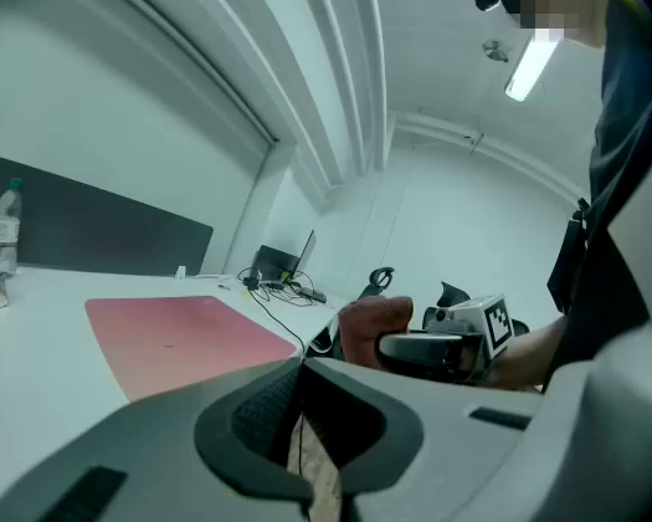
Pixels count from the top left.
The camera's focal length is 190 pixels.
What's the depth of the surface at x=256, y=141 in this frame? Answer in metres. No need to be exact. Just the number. 1.14
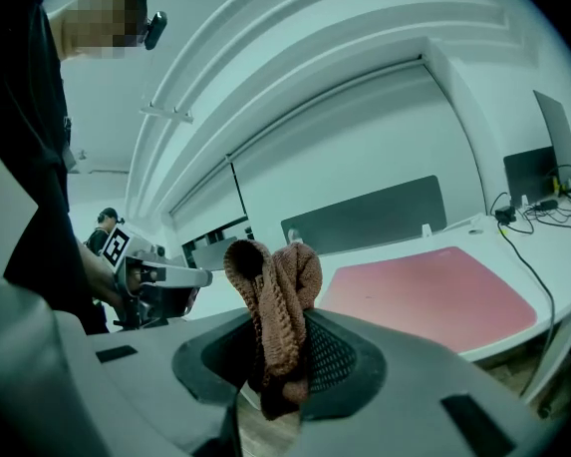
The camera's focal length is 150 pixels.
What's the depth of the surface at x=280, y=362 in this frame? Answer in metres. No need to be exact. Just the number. 0.07
